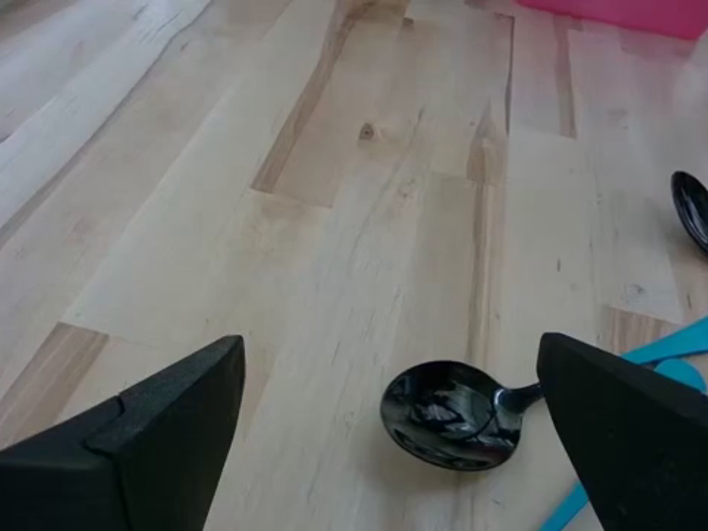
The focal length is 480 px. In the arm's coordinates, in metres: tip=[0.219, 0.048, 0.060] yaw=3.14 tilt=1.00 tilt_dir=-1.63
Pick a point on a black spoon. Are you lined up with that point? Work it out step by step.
Black spoon: at (704, 219)
Spot straight below the gripper: (358, 453)
Gap right in the image ≈ 0.180 m
Gap up in the image ≈ 0.118 m
Image right, in the arm's axes = (cos(yaw), sin(yaw)) = (cos(3.14), sin(3.14)) = (-1.000, 0.002)
Image up, in the arm's axes = (-sin(yaw), cos(yaw)) = (-0.002, -1.000)
Move = gap right × image right + gap up × image up = 0.180 × (-1.000, 0.002) + 0.118 × (-0.002, -1.000) = (-0.180, -0.118) m
Target = tip + move = (0.219, 0.048) + (-0.180, -0.118) = (0.039, -0.070) m
Length of the move = √((-0.180)² + (-0.118)²) = 0.215 m
Lined up (within 0.02 m)? 0.215 ≥ 0.02, so no
